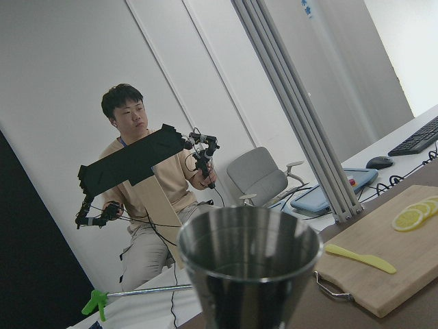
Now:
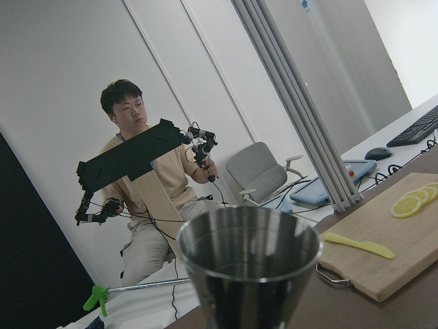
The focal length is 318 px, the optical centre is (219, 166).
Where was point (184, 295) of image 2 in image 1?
[183, 301]
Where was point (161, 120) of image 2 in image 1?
[163, 125]
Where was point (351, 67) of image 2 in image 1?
[353, 74]
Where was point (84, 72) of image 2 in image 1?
[87, 74]
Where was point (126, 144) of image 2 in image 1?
[127, 149]
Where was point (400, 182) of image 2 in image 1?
[401, 194]
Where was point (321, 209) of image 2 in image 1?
[322, 217]
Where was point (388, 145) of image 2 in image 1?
[389, 154]
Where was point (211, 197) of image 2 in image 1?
[211, 202]
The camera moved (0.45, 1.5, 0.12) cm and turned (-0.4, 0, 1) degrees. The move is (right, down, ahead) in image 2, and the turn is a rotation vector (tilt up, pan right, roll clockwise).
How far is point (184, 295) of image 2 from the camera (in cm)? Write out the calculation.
Same point in image 1: (183, 301)
Lens distortion: small
Without the rotation = (183, 301) rotated by (0.4, 0, -1) degrees = (185, 299)
Parallax in y = 299 - 295 = 4 px, too small to triangulate
Depth ~ 103.4 cm
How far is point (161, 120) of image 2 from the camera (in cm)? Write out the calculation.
Same point in image 1: (163, 125)
Lens distortion: small
Without the rotation = (163, 125) rotated by (0.4, 0, -1) degrees = (162, 124)
Parallax in y = 124 - 120 = 4 px, too small to triangulate
Depth ~ 127.9 cm
